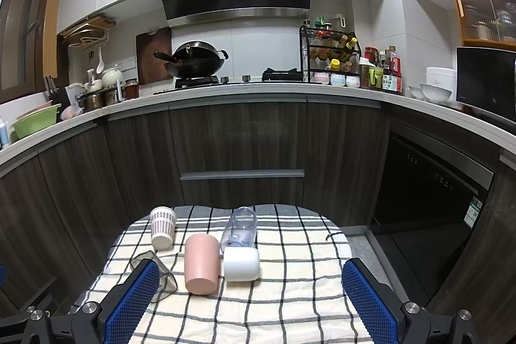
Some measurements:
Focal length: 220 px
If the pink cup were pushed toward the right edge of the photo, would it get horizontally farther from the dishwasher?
no
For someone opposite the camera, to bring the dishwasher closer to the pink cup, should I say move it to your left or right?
right
